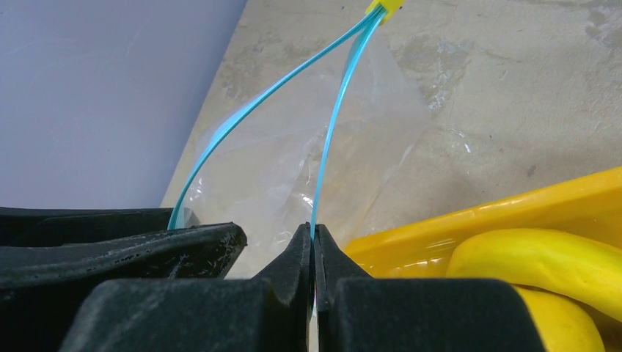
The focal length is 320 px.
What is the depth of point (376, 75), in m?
0.358
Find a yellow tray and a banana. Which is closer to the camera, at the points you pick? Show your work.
Yellow tray: pixel (575, 207), depth ≈ 19.7 cm
Banana: pixel (554, 260), depth ≈ 17.5 cm
Comparison: 17.5 < 19.7
Answer: banana
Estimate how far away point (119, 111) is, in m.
0.470
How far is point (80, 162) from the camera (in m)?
0.449
